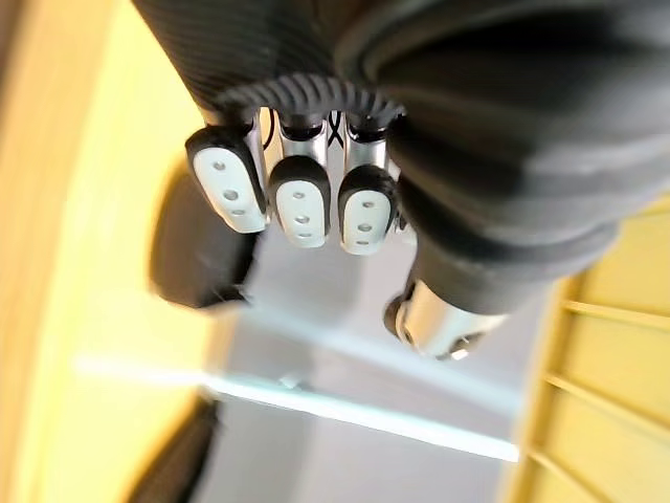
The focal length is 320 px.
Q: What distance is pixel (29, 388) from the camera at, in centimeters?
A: ~14.9 cm.
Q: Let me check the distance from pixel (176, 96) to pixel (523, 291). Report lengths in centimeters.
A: ~23.2 cm.
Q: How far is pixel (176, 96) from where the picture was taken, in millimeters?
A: ~205 mm.
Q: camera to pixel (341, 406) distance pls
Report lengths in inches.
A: ~35.8 in.
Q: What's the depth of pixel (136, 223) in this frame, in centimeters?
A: ~19.5 cm.
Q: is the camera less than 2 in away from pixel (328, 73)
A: No.
